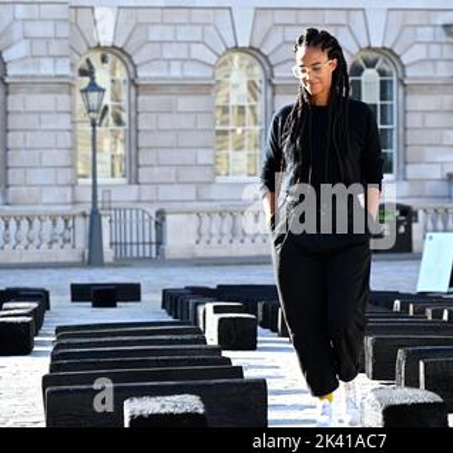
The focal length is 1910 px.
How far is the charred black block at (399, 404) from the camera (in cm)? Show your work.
Endpoints: (360, 406), (446, 406)
True size ≈ 32.2 cm
Size in the image = 446 − 360 = 86 px
Depth = focal length × true size ÷ size in the image = 1910 × 32.2 ÷ 86 = 715.1 cm
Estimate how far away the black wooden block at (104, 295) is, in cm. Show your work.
Endpoints: (91, 297), (117, 297)
True size ≈ 28.3 cm
Size in the image = 117 − 91 = 26 px
Depth = focal length × true size ÷ size in the image = 1910 × 28.3 ÷ 26 = 2079.0 cm
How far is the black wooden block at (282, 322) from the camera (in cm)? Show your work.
Endpoints: (278, 308), (286, 337)
True size ≈ 23.9 cm
Size in the image = √((286 − 278)² + (337 − 308)²) = 30 px
Depth = focal length × true size ÷ size in the image = 1910 × 23.9 ÷ 30 = 1521.6 cm
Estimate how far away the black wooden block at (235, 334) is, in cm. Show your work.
Endpoints: (205, 331), (258, 331)
True size ≈ 36.8 cm
Size in the image = 258 − 205 = 53 px
Depth = focal length × true size ÷ size in the image = 1910 × 36.8 ÷ 53 = 1326.2 cm
